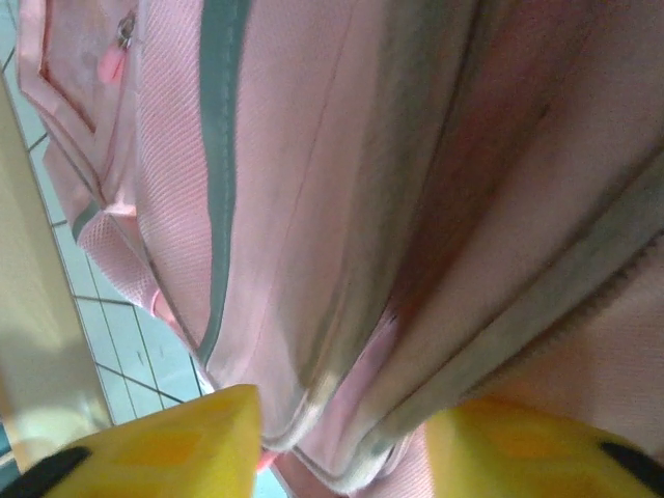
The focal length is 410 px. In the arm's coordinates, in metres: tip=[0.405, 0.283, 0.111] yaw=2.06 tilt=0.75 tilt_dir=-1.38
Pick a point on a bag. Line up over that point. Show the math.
Bag: pixel (386, 208)
Going straight down, the gripper lands at: (502, 289)
Offset right in the picture ≈ 0.002 m
Offset up in the picture ≈ 0.043 m
Picture right, in the arm's axes = (cos(yaw), sin(yaw)) = (cos(2.06), sin(2.06)) = (-0.470, 0.883)
Picture up, in the arm's axes = (-sin(yaw), cos(yaw)) = (-0.883, -0.470)
Move = offset right × picture right + offset up × picture up = 0.002 × (-0.470, 0.883) + 0.043 × (-0.883, -0.470) = (-0.039, -0.018) m
Goal = tip + move = (0.405, 0.283) + (-0.039, -0.018) = (0.366, 0.265) m
Length of the move = √((-0.039)² + (-0.018)²) = 0.043 m
Lined up already (within 0.02 m)? 0.043 ≥ 0.02, so no
